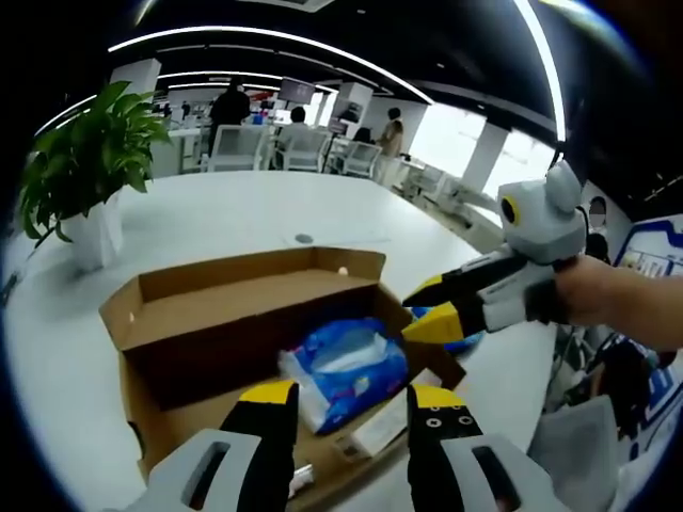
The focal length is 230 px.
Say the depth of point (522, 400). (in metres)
approximately 0.289 metres
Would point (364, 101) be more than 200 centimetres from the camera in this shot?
yes
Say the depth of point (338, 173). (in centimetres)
approximately 308.0 centimetres
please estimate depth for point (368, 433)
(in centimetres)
approximately 15.5 centimetres
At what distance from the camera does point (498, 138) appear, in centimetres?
approximately 319.6 centimetres
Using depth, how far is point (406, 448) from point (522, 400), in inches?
approximately 10.7 inches
